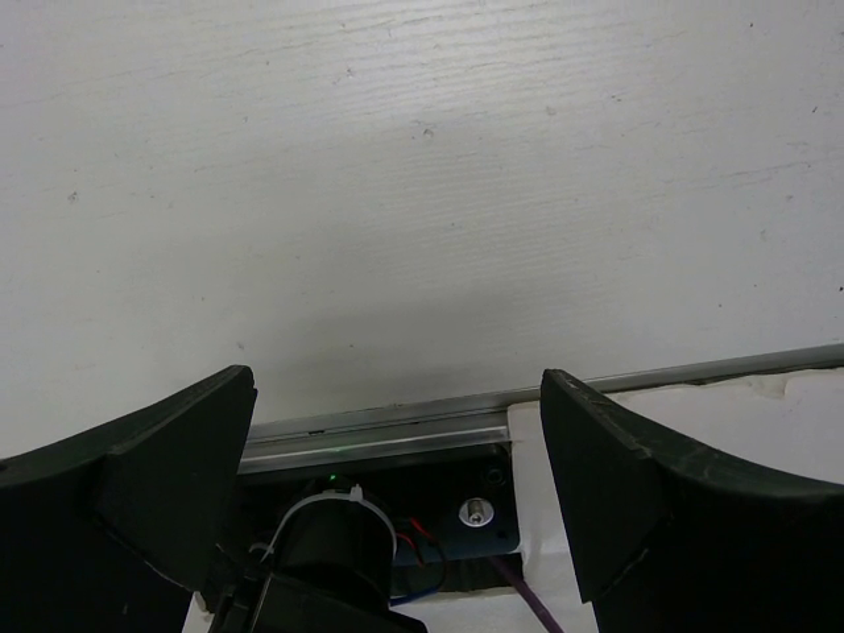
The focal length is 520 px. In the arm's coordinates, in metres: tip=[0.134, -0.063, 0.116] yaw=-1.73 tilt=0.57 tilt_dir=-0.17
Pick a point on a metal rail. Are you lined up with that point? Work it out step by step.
Metal rail: pixel (402, 429)
Spot straight below the gripper: (401, 285)
Error right in the picture ~ 0.000 m
Error up in the picture ~ -0.083 m
Picture right, in the arm's axes = (cos(yaw), sin(yaw)) = (cos(-1.73), sin(-1.73)) = (-0.159, -0.987)
Picture up, in the arm's axes = (-sin(yaw), cos(yaw)) = (0.987, -0.159)
Move = error right * picture right + error up * picture up = 0.000 * (-0.159, -0.987) + (-0.083) * (0.987, -0.159) = (-0.082, 0.013) m
Goal = tip + move = (0.134, -0.063) + (-0.082, 0.013) = (0.052, -0.050) m
Length of the move = sqrt((-0.082)**2 + 0.013**2) = 0.083 m
Lined up (within 0.02 m)? 0.083 >= 0.02, so no
